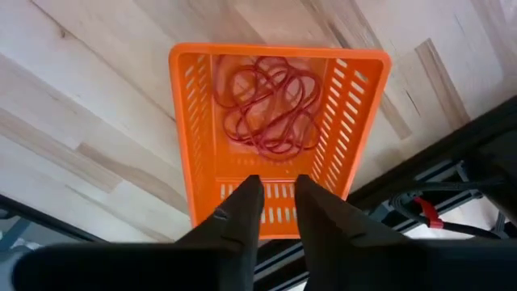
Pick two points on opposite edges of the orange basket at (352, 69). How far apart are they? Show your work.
True size ≈ 11.1 cm
Opposite edges: (179, 138), (363, 146)
Size in pixels = √((363 − 179)² + (146 − 138)²) = 184 px
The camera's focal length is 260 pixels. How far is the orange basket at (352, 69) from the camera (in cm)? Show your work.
Depth = focal length × true size ÷ size in pixels = 260 × 11.1 ÷ 184 = 15.7 cm
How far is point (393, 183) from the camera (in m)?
0.245
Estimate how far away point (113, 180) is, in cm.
25.2
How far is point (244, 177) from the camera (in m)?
0.247
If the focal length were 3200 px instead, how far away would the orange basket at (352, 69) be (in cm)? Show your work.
Depth = focal length × true size ÷ size in pixels = 3200 × 11.1 ÷ 184 = 193.0 cm
